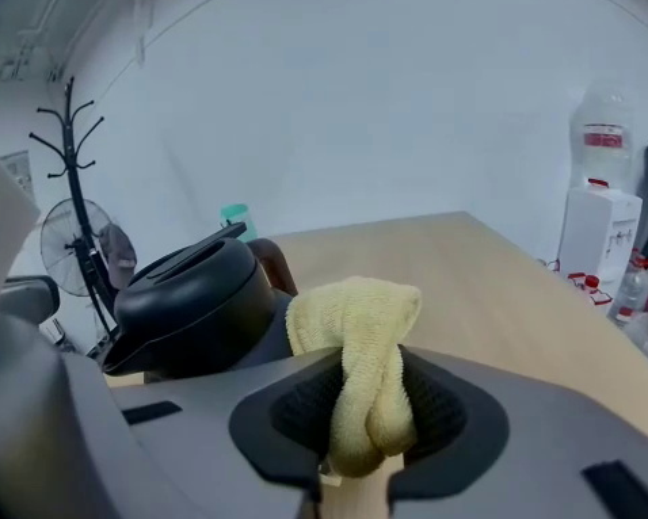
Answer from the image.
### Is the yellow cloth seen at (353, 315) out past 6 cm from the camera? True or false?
true

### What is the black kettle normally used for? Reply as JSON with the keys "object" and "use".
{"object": "black kettle", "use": "heating and pouring water"}

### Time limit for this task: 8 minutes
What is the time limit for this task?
The time limit for this task is 8 minutes.

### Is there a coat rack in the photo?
Yes, on the left.

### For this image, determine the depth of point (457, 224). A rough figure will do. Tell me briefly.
Approximately 67 cm.

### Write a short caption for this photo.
Gripper holding a cloth near a kettle

